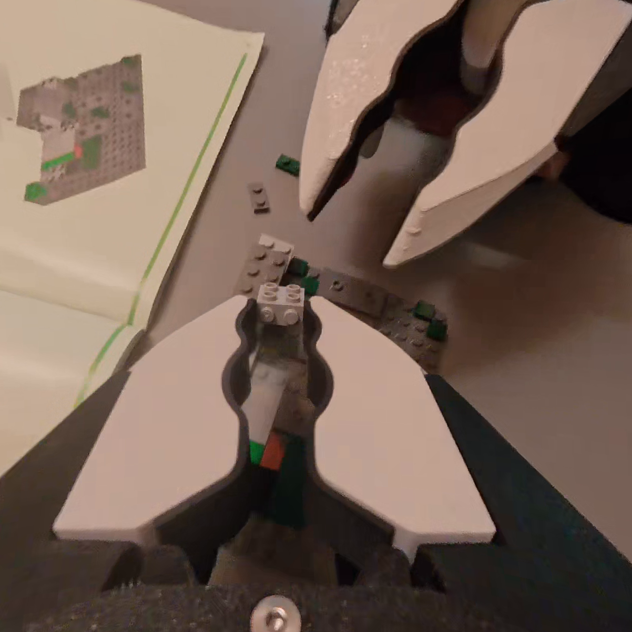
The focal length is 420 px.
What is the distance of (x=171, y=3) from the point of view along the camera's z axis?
0.27m

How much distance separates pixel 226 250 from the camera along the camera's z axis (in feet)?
0.68

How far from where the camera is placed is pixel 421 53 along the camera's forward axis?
14.3cm

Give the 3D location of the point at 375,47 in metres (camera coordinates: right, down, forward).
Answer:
(0.017, -0.081, 0.134)

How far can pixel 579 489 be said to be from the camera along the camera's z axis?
0.20 meters

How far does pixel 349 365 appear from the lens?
0.321ft

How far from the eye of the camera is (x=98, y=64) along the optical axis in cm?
23.5

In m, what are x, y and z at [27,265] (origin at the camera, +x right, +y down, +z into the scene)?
(-0.130, -0.022, 0.181)

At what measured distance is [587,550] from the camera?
64 mm

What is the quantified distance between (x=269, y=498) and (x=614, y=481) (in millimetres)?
156

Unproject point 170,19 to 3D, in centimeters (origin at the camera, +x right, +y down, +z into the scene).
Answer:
(-9.0, -17.9, 25.8)

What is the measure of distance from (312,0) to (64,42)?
0.523ft

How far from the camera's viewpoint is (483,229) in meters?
0.24

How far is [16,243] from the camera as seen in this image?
0.18 meters
